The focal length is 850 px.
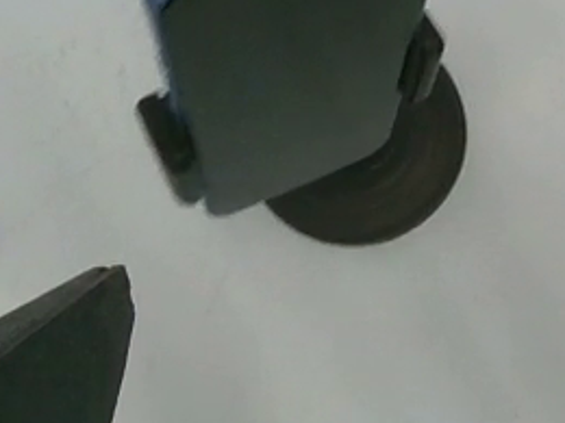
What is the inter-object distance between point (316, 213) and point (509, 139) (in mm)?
102

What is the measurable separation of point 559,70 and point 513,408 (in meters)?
0.167

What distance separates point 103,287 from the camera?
0.140m

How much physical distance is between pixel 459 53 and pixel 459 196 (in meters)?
0.075

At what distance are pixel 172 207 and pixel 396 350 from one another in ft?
0.451

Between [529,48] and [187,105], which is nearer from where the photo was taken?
[187,105]

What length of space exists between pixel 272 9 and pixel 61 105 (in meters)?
0.310

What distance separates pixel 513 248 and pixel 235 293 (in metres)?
0.140

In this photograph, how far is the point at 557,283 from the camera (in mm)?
393

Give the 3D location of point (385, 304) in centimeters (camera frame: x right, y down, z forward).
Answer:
(5.1, 4.5, 41.3)

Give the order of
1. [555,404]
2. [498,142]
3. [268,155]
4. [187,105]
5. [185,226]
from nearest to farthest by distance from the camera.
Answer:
1. [187,105]
2. [268,155]
3. [555,404]
4. [498,142]
5. [185,226]

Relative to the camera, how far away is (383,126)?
293 mm

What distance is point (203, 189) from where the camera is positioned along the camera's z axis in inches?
10.47

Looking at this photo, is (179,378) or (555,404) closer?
(555,404)

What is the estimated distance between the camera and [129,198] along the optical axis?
457 mm

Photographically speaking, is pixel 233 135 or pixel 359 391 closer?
pixel 233 135

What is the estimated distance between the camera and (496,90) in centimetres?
41.8

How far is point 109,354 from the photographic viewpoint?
5.64 inches

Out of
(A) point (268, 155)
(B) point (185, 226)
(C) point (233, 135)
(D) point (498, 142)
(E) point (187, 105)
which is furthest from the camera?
(B) point (185, 226)

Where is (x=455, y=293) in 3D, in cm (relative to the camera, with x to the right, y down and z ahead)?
(8.3, 4.0, 40.5)

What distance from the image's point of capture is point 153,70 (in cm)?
46.8

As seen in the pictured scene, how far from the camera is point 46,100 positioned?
481 millimetres

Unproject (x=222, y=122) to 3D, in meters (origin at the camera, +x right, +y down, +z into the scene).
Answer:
(-0.016, -0.024, 0.232)
